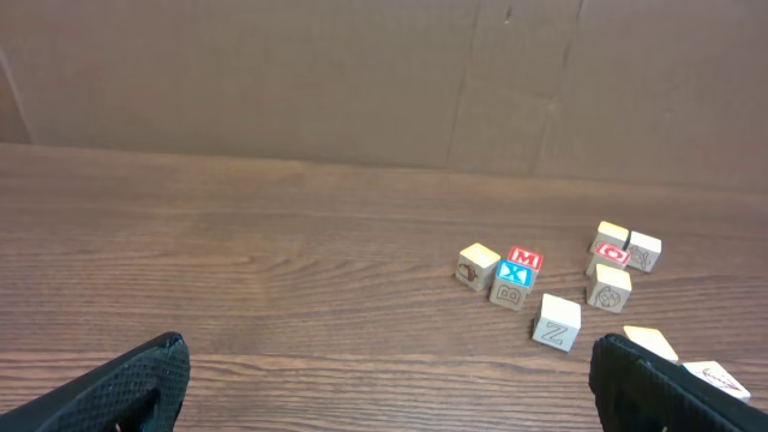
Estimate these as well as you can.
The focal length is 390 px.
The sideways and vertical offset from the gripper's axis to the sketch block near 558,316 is 14.2 cm right and 14.0 cm down.
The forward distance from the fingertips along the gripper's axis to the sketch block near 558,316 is 17.9 cm.
